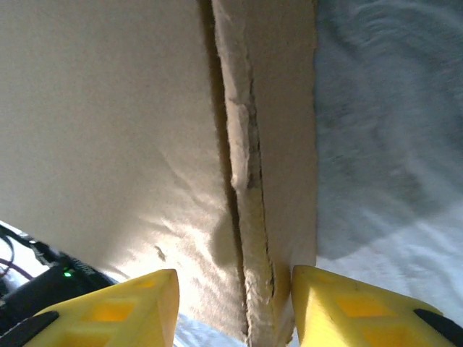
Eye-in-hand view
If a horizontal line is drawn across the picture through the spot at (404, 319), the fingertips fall above it.
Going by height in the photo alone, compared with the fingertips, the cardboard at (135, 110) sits higher.
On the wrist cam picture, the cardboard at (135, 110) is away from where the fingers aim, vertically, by 0.055 m up.
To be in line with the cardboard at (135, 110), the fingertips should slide 0.027 m to the left.
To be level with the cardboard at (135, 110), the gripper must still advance 0.007 m.
